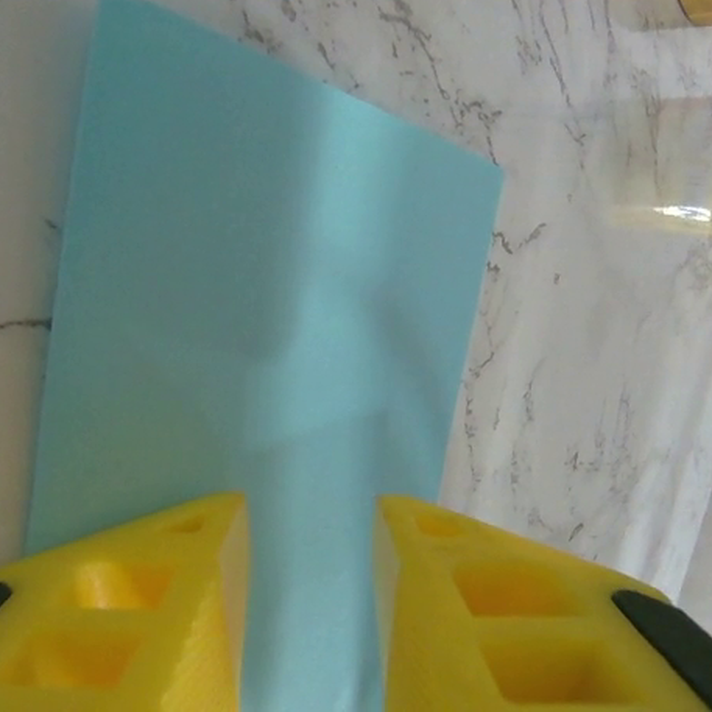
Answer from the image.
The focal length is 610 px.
What's the left-right separation from the fingertips to the sheet near column 260, row 278 in inches?
=> left 0.3 in
How much should the hand move up or down, in its own frame, to line up with the sheet near column 260, row 278 in inches?
=> up 1.5 in
Tell me how much farther the gripper must advance to line up with the sheet near column 260, row 278. Use inches.
=> 0.4 in
